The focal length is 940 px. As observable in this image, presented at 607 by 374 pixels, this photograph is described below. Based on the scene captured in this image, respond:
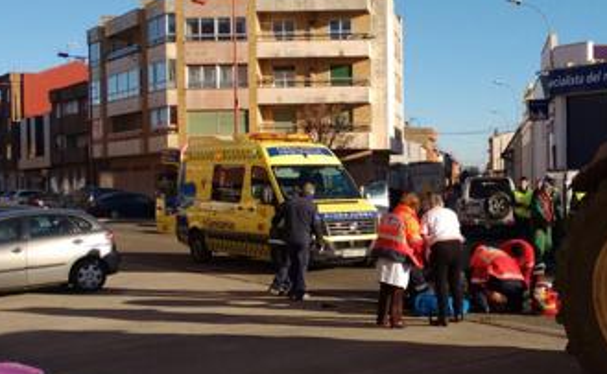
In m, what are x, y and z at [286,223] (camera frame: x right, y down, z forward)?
(-0.23, 0.52, 13.20)

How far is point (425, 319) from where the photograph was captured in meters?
11.0

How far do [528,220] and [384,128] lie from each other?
43098 mm

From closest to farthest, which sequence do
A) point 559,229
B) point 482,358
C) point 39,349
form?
point 482,358, point 39,349, point 559,229

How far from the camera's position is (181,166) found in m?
21.6

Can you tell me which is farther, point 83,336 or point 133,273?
point 133,273

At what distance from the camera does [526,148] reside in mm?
46437

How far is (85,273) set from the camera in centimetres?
1514

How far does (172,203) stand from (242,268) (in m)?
8.31

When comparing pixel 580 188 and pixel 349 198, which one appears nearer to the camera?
pixel 580 188

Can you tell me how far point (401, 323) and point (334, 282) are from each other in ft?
16.8

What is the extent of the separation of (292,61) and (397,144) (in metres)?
8.84

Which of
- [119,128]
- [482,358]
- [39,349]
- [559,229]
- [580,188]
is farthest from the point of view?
[119,128]

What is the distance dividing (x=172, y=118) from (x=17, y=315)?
48.5 meters

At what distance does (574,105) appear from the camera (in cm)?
2113

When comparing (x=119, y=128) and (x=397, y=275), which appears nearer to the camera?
(x=397, y=275)

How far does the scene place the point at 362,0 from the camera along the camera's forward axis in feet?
194

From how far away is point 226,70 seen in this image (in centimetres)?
6023

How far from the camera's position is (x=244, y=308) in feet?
40.8

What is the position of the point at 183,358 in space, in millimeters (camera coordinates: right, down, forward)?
(-1152, 1652, 9127)

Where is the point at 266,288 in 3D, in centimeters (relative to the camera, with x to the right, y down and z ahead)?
(-58, 159, 1482)

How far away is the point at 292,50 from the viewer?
2354 inches

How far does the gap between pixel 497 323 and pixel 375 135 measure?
4940cm
